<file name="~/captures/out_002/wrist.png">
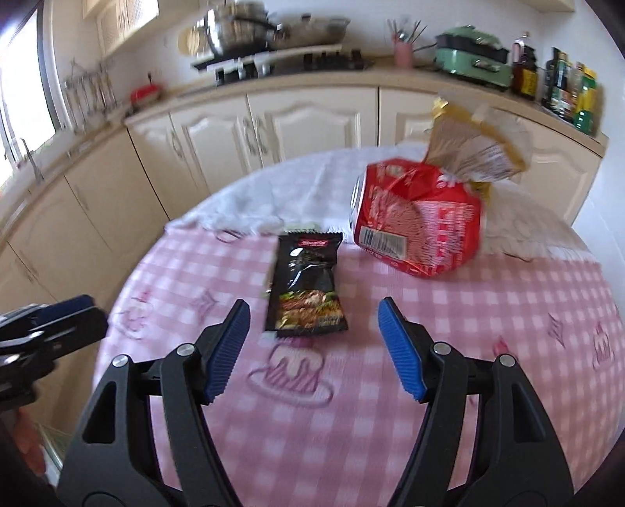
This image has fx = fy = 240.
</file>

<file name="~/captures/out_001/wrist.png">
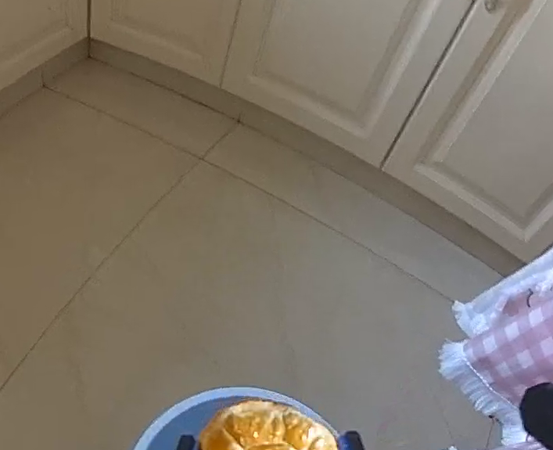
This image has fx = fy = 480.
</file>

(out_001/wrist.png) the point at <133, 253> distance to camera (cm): 85.9
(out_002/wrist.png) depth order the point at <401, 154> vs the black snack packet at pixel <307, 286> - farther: point at <401, 154>
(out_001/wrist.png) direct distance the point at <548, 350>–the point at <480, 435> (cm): 61.3
